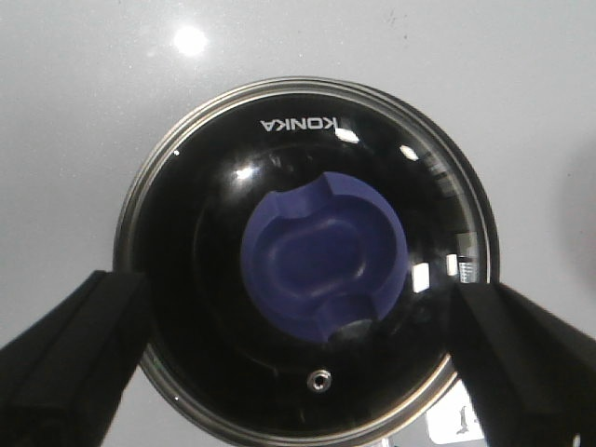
(1) Give the depth of pixel <556, 150> relative to the camera. I need it in centimetres.
Solution: The estimated depth of pixel <556, 150> from the camera is 31.5 centimetres.
(2) If I'm looking through this camera, how far away is pixel <381, 219>? I need it in centimetres.
Solution: From the viewpoint of this photo, pixel <381, 219> is 16.6 centimetres away.
(3) Need depth of pixel <345, 224> from the camera. I need it in centimetres.
Solution: The camera sees pixel <345, 224> at a depth of 17.0 centimetres.
(4) Which one is more distant from the lens: pixel <304, 199> or pixel <170, 26>?
Solution: As for pixel <304, 199> and pixel <170, 26>, the farther away is pixel <170, 26>.
(5) Range to pixel <456, 413>? I need it in centimetres.
Solution: In this image, the depth of pixel <456, 413> is roughly 29.3 centimetres.
(6) Could you estimate how far pixel <515, 36> is from the camera? I need it in centimetres.
Solution: From the viewpoint of this photo, pixel <515, 36> is 32.3 centimetres away.
